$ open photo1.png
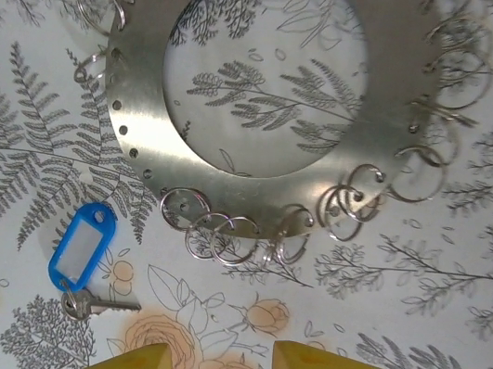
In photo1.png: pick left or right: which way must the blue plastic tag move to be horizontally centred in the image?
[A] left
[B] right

[B]

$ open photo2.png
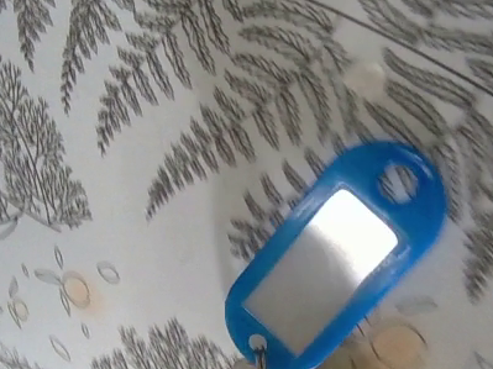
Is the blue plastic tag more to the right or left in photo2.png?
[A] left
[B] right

[B]

